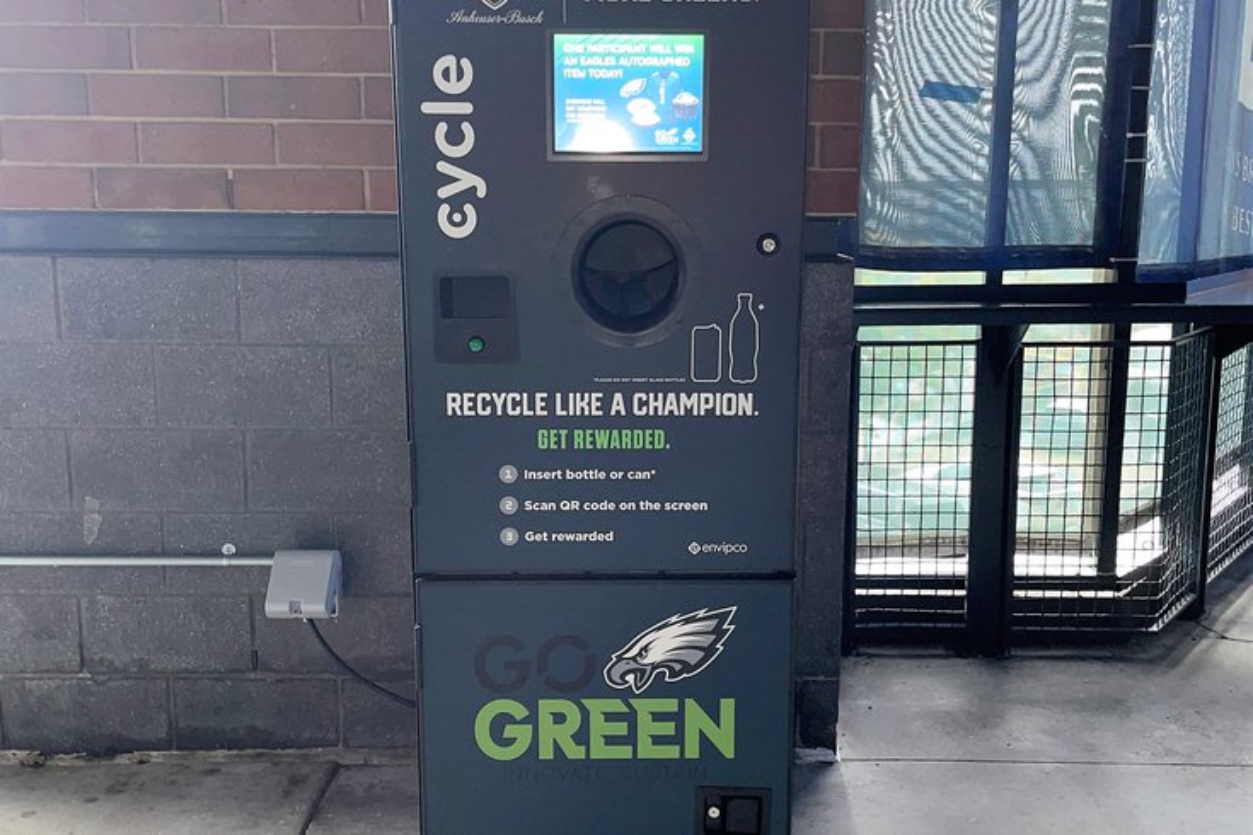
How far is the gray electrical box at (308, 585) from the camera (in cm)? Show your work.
Endpoints: (267, 585), (342, 585)
Real size ≈ 16.3 cm
Size in pixels = 342 - 267 = 75 px
Focal length ≈ 1180 px
Depth = focal length * real size / size in pixels = 1180 * 16.3 / 75 = 256.5 cm
